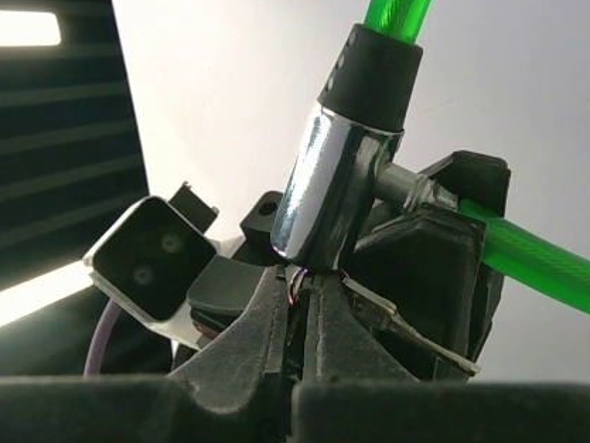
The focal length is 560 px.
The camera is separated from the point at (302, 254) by 130mm.
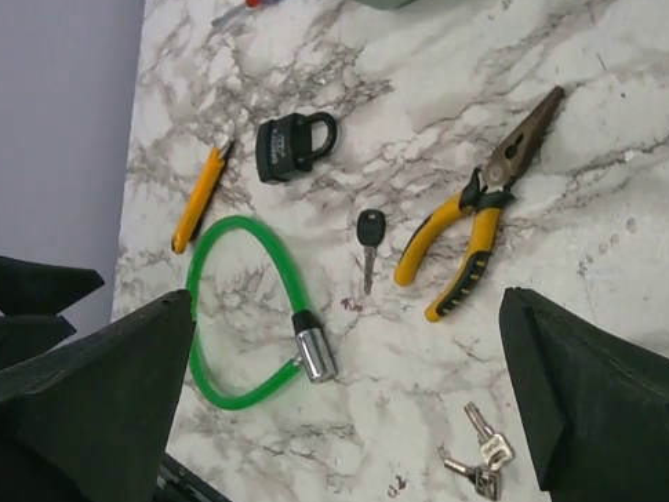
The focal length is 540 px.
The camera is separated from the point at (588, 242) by 284mm.
